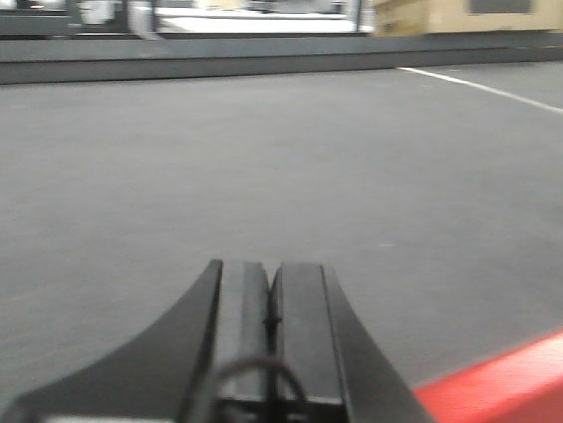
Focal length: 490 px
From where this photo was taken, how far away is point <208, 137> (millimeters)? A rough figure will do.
695 millimetres
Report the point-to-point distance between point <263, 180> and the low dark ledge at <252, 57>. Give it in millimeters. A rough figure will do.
599 millimetres
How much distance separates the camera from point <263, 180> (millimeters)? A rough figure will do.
562 millimetres
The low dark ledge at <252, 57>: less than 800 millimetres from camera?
nope
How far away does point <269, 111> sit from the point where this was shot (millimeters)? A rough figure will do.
832 millimetres
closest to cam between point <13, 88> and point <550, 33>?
point <13, 88>
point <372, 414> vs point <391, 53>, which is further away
point <391, 53>
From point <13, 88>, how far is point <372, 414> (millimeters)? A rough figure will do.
1009 millimetres
